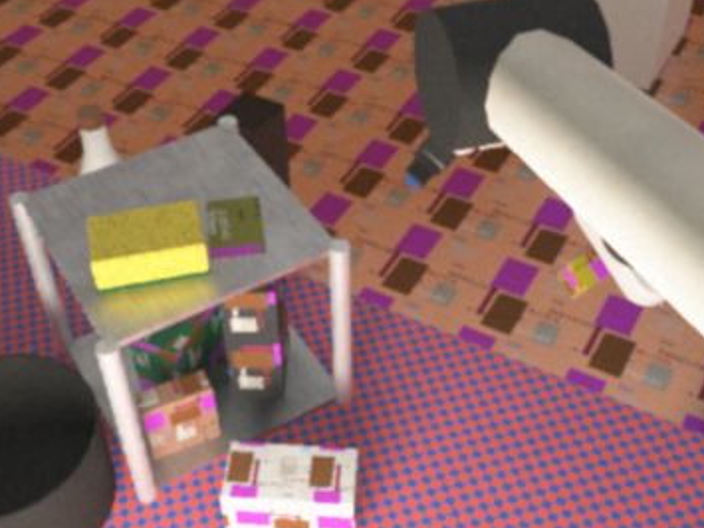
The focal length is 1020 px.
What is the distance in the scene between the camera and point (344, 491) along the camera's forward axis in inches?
38.34

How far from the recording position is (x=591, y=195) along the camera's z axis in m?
0.489

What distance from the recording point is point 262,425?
43.73 inches

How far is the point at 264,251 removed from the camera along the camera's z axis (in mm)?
978

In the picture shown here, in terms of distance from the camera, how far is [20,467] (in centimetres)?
107.8

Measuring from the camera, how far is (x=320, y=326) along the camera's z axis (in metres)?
1.224

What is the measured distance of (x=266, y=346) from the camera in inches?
42.29

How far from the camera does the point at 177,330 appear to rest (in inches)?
43.28

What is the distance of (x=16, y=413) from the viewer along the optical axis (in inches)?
43.47
